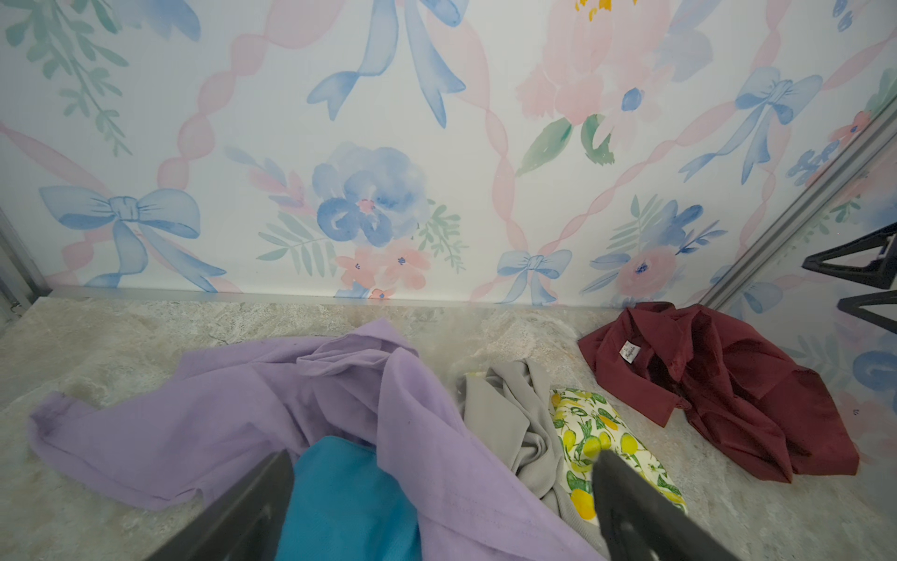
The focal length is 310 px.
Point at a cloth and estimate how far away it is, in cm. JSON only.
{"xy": [705, 367], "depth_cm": 48.1}
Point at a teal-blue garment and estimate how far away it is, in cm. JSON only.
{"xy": [350, 513], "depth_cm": 22.7}
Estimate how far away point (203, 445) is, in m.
0.28
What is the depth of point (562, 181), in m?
0.47
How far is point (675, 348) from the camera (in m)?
0.47
